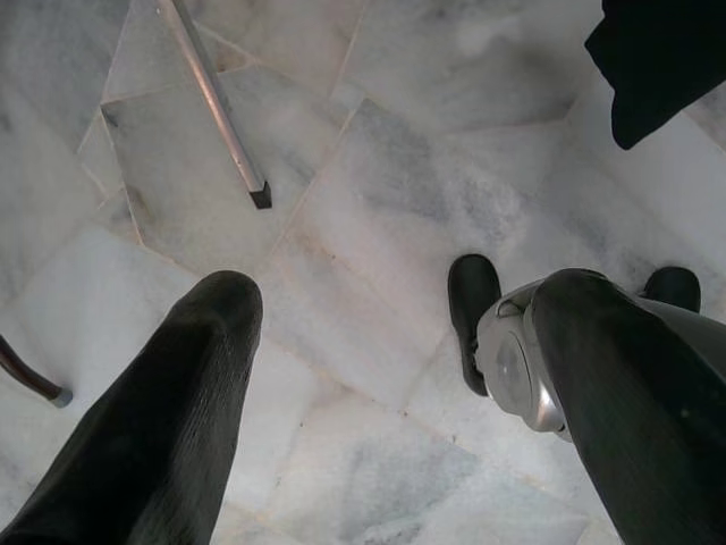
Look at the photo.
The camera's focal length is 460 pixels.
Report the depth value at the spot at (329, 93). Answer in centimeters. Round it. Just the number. 60
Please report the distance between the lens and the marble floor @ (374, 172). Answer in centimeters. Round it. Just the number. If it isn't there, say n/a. 61
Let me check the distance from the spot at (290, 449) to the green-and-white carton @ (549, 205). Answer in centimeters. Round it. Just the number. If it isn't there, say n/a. n/a
